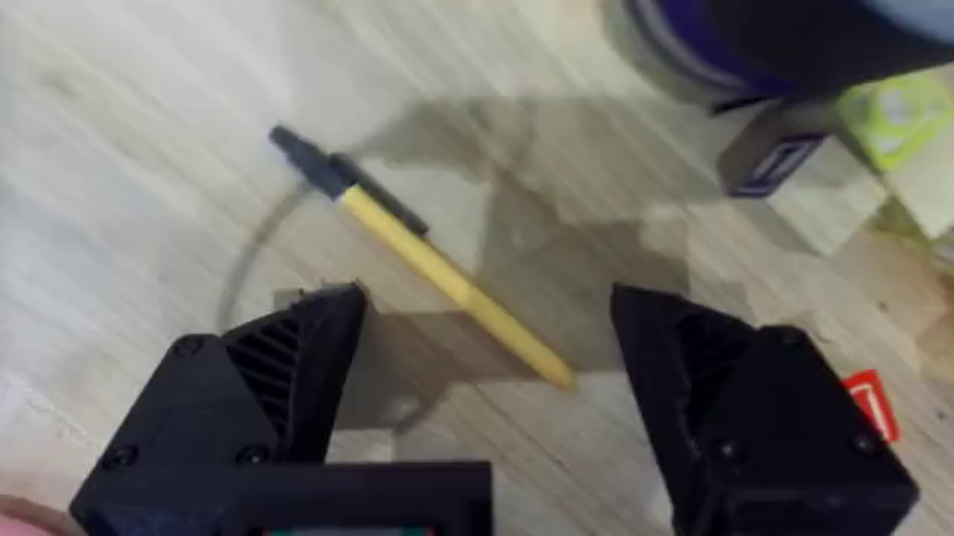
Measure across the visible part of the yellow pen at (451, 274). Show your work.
True size ≈ 14.3 cm
Edges: (277, 127), (573, 377)
Size in pixels = √((573 − 277)² + (377 − 127)²) = 387 px
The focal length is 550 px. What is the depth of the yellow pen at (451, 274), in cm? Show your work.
Depth = focal length × true size ÷ size in pixels = 550 × 14.3 ÷ 387 = 20.3 cm
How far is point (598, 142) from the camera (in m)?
0.202
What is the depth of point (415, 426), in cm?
21.7
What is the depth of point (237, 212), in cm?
20.3
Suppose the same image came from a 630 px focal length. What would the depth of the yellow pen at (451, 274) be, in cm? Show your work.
Depth = focal length × true size ÷ size in pixels = 630 × 14.3 ÷ 387 = 23.3 cm
